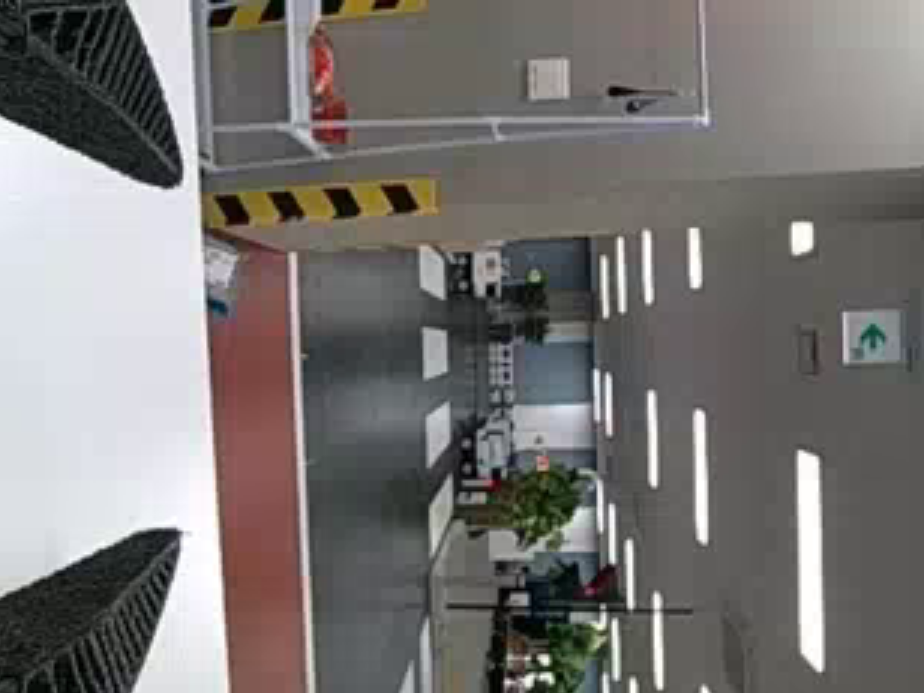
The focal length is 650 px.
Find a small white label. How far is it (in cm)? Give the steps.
Position in the image: (871, 325)
Edge pixels: (844, 337), (901, 337)
Apparent size = 901 - 844 = 57 px
Physical size ≈ 22.9 cm
Depth = focal length · physical size / apparent size = 650 · 22.9 / 57 = 261.1 cm
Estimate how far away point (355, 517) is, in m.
3.996
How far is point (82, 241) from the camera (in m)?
0.400
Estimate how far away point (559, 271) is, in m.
10.232
